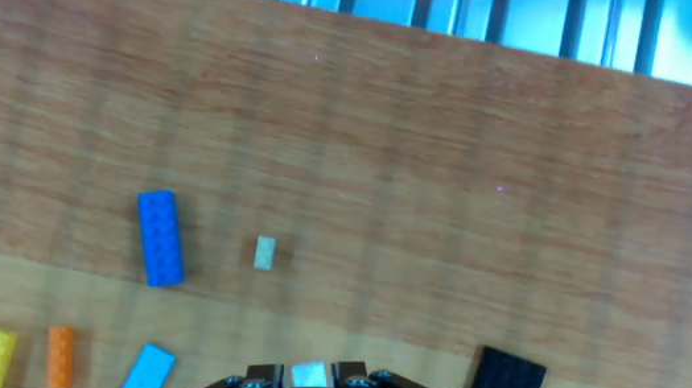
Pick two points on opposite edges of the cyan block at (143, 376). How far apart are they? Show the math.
Physical size: about 1.8 cm
Endpoints: (131, 371), (162, 386)
Apparent size = sqrt((162 - 131)^2 + (386 - 371)^2) = 34 px
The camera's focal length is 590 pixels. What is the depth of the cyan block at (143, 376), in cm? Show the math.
Depth = focal length * physical size / apparent size = 590 * 1.8 / 34 = 31.2 cm
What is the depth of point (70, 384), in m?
0.308
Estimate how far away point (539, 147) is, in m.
0.313
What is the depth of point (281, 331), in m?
0.310
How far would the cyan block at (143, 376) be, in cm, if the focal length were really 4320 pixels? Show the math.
Depth = focal length * physical size / apparent size = 4320 * 1.8 / 34 = 228.7 cm
